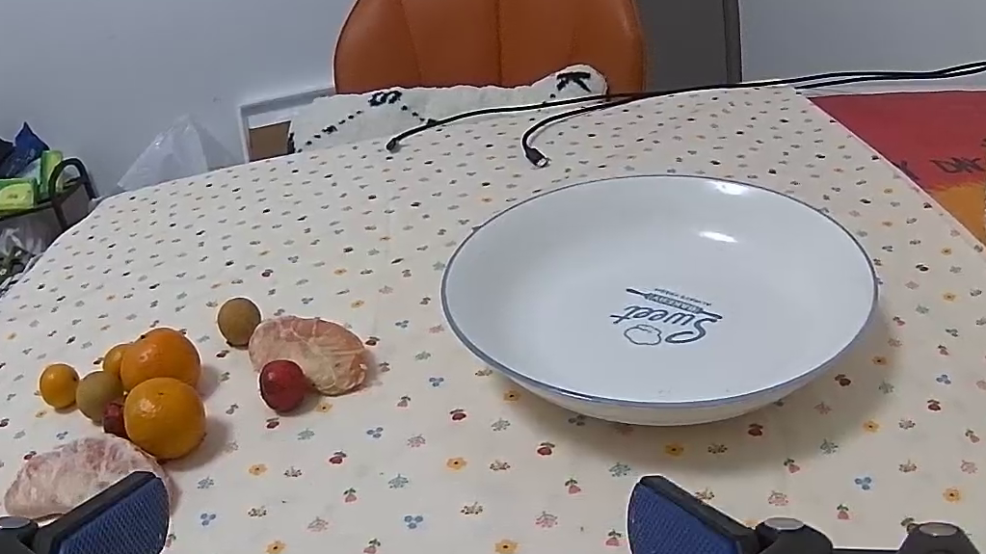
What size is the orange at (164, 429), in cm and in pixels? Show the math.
Real size ~ 3.8 cm
Opposite edges: (164, 378), (164, 460)
Size in pixels = 460 - 378 = 82 px
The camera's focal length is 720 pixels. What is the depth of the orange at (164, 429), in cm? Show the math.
Depth = focal length * real size / size in pixels = 720 * 3.8 / 82 = 33.4 cm
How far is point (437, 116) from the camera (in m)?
0.97
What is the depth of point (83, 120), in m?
1.88
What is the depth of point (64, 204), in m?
1.83
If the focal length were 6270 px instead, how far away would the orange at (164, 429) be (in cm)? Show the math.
Depth = focal length * real size / size in pixels = 6270 * 3.8 / 82 = 290.6 cm
